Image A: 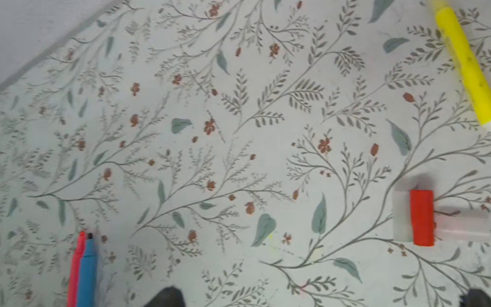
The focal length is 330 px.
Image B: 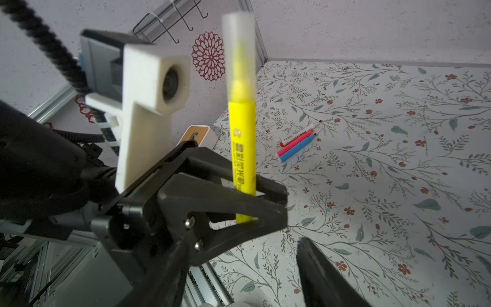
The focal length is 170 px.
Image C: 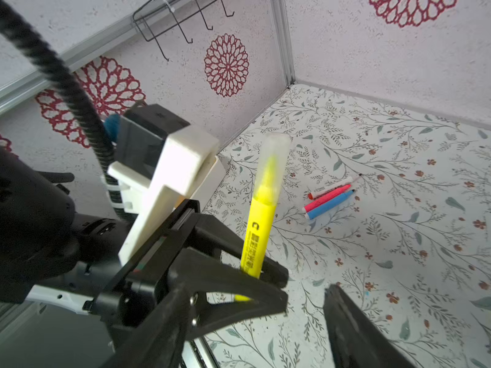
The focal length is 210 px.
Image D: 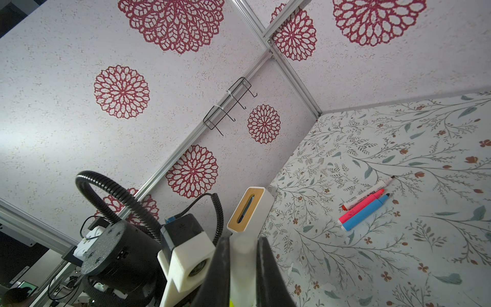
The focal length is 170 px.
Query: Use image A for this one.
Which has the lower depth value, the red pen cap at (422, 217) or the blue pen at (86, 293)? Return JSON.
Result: {"value": "red pen cap"}
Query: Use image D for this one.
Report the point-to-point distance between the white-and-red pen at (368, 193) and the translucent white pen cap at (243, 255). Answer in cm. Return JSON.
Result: {"value_cm": 43.8}
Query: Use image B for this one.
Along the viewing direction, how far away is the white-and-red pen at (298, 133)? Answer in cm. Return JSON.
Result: {"value_cm": 50.4}
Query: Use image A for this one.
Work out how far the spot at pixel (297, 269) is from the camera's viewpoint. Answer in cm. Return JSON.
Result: {"value_cm": 29.5}
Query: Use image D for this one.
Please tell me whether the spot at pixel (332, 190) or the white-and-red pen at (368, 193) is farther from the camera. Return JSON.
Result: {"value": "spot at pixel (332, 190)"}
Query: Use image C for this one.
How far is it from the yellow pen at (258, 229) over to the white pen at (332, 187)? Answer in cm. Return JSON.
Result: {"value_cm": 39.1}
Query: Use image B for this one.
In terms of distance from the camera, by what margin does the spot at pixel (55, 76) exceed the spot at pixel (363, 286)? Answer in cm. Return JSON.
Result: {"value_cm": 17.2}
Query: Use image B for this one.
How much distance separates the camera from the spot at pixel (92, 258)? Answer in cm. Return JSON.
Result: {"value_cm": 60.4}
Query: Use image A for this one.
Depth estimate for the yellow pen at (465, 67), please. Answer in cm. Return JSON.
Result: {"value_cm": 20.8}
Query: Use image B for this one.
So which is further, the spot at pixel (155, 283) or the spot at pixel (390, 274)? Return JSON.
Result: {"value": "spot at pixel (390, 274)"}
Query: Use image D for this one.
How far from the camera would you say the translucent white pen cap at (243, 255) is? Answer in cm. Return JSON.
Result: {"value_cm": 7.7}
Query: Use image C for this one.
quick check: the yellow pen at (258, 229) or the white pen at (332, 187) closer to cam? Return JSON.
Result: {"value": "yellow pen"}
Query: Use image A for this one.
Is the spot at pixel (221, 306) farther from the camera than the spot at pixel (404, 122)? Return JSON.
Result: {"value": true}
